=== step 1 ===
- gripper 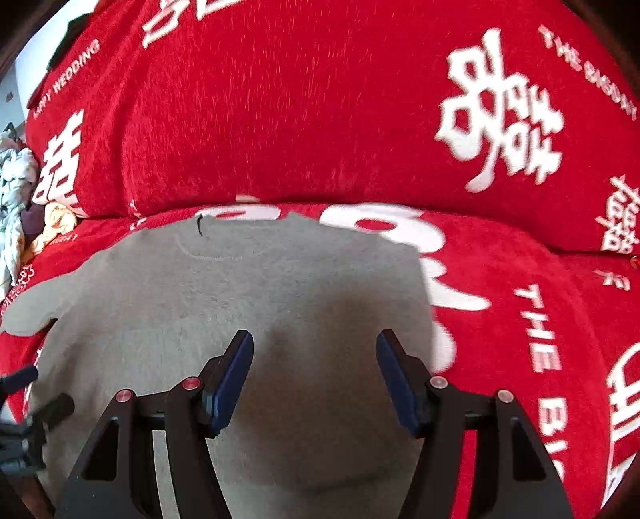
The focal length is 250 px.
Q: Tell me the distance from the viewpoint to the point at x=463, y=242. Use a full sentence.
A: The point at x=463, y=242 appears at a camera distance of 0.239 meters.
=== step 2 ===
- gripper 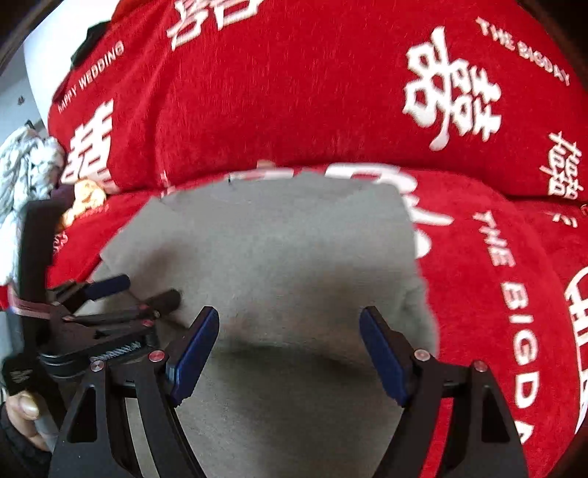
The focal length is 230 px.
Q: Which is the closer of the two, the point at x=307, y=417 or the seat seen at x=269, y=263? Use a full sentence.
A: Measured from the camera, the closer of the point at x=307, y=417 and the seat seen at x=269, y=263 is the point at x=307, y=417.
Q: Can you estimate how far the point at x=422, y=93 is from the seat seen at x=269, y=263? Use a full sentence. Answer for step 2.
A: Taking depth into account, the seat seen at x=269, y=263 and the point at x=422, y=93 are 0.316 meters apart.
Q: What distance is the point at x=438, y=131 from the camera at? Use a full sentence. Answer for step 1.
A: Measured from the camera, the point at x=438, y=131 is 0.197 meters away.
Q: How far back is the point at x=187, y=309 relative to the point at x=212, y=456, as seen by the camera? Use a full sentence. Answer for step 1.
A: The distance from the camera to the point at x=187, y=309 minus the distance to the point at x=212, y=456 comes out to 0.085 meters.
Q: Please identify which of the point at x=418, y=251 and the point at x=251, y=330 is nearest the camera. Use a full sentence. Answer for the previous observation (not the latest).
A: In the comparison between the point at x=418, y=251 and the point at x=251, y=330, the closer to the camera is the point at x=251, y=330.
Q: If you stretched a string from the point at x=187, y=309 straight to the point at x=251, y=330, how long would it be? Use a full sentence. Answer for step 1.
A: In the real scene, the point at x=187, y=309 and the point at x=251, y=330 are separated by 0.067 meters, point to point.
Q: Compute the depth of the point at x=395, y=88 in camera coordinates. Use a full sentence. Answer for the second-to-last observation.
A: The camera is separated from the point at x=395, y=88 by 0.183 meters.
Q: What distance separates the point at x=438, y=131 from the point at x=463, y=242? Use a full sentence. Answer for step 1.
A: The distance from the point at x=438, y=131 to the point at x=463, y=242 is 0.125 meters.
